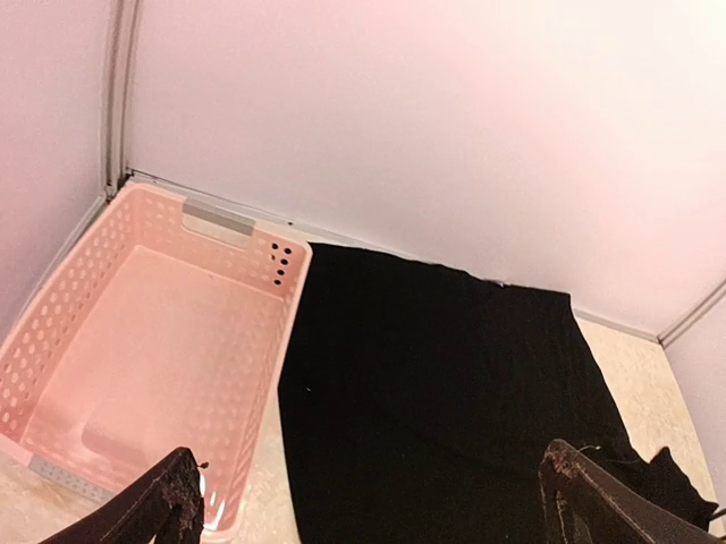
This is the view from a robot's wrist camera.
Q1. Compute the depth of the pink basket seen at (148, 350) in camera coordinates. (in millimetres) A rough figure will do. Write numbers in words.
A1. three hundred forty-one millimetres

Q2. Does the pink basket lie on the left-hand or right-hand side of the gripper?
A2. left

